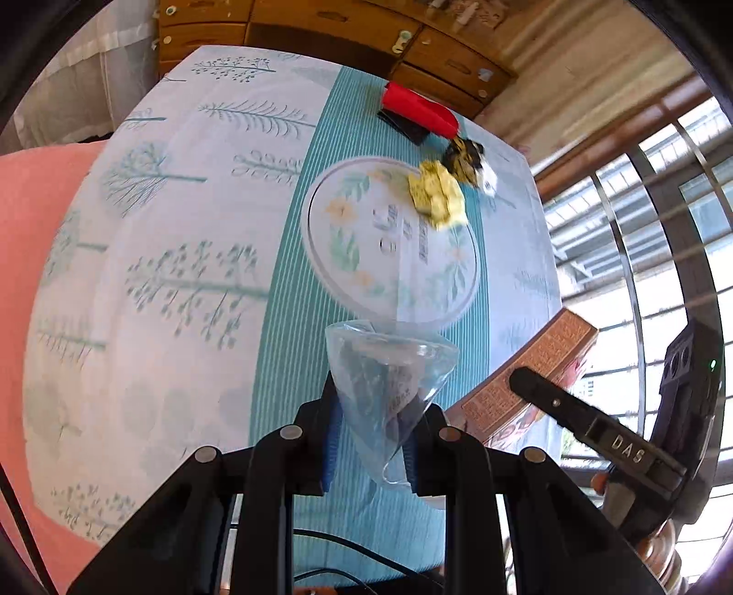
### Which of the point at x=234, y=83 and the point at x=536, y=252 is the camera farther from?
point at x=536, y=252

### Estimate depth: the point at x=498, y=139. (Unit: mm) Digits only.
406

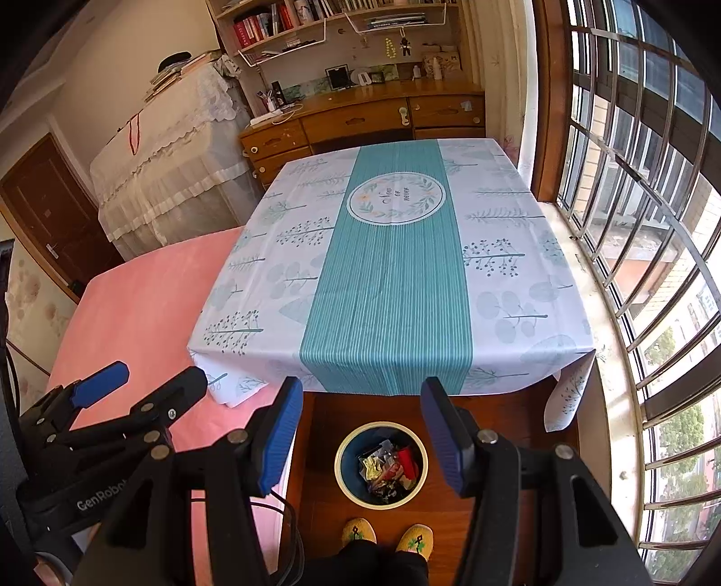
### Which of the point at x=489, y=338 and the point at x=202, y=234 is the camera farther from?
point at x=202, y=234

### Estimate depth: the point at x=310, y=472. (Unit: mm) Digits only.
848

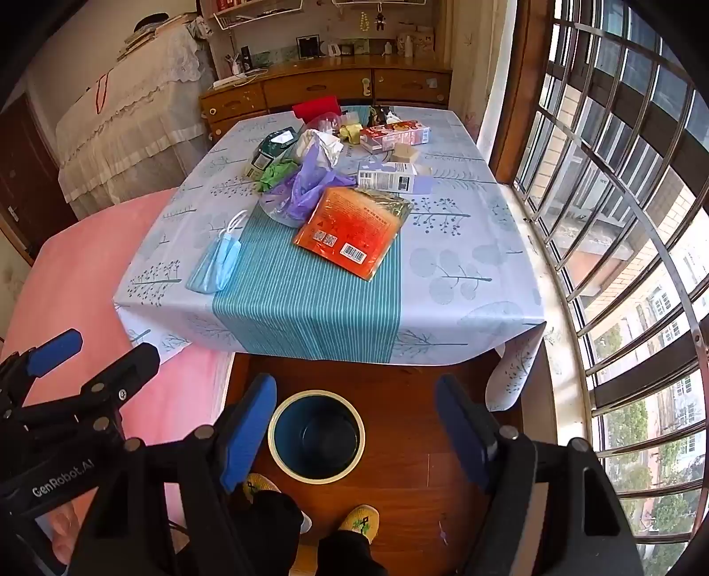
### Which of the point at x=179, y=413 and the point at x=283, y=463 is the camera farther from?
point at x=283, y=463

### Estimate depth: the point at x=555, y=402. (Unit: mm) Digits only.
517

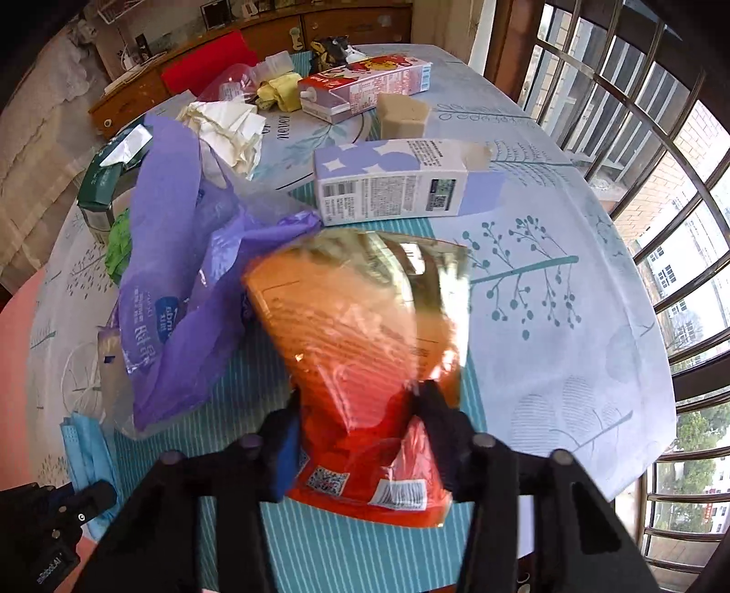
### Which of the point at x=169, y=446 and the point at x=181, y=361 is the camera farther from?
point at x=169, y=446

### Estimate depth: the point at x=331, y=483. (Unit: mm) Digits only.
93

